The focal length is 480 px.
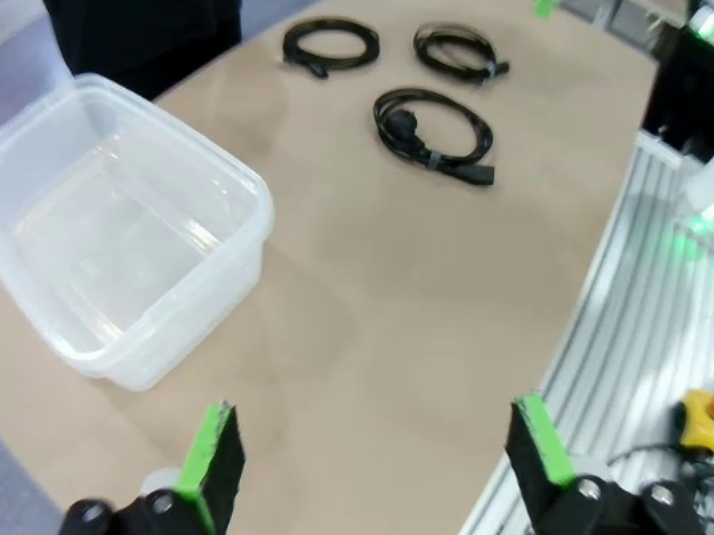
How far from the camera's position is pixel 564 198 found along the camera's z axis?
56.8 cm

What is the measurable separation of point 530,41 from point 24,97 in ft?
7.655

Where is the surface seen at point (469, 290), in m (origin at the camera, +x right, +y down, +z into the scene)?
(0.114, 0.023, 0.480)

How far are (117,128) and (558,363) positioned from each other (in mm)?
624

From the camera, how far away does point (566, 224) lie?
0.544 metres

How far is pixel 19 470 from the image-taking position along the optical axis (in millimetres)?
1075

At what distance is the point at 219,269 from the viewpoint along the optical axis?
1.120ft

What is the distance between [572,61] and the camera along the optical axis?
0.764 meters

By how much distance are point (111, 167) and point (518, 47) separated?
686mm

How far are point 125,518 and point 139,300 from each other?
0.386 m

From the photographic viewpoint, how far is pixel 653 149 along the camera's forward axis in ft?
2.930

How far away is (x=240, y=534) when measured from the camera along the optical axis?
0.336 meters

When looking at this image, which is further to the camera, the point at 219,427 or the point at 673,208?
the point at 673,208

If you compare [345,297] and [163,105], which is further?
[163,105]

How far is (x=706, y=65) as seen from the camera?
1.379 m

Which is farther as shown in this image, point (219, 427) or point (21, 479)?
point (21, 479)

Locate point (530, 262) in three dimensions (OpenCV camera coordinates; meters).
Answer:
(0.190, -0.006, 0.507)

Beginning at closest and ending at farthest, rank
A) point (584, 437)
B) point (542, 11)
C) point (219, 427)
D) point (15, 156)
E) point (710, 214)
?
point (219, 427)
point (15, 156)
point (542, 11)
point (584, 437)
point (710, 214)

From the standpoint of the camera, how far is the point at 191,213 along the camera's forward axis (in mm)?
490

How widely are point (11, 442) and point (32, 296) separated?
16.2 cm

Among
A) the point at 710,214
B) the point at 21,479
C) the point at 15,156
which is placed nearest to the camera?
the point at 15,156

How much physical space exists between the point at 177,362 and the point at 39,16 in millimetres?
3261

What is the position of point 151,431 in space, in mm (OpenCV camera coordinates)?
(-179, 140, 375)
